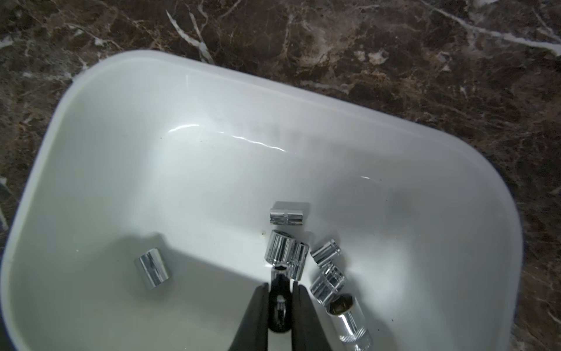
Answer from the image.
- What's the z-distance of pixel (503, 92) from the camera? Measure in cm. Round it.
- Approximately 16 cm
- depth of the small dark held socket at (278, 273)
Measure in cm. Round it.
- Approximately 10 cm
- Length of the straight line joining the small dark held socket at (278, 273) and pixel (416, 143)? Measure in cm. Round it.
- Approximately 10 cm
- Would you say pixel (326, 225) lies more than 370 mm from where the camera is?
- Nope
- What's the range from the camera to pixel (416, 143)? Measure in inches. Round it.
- Approximately 4 in
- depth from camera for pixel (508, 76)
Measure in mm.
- Approximately 162 mm
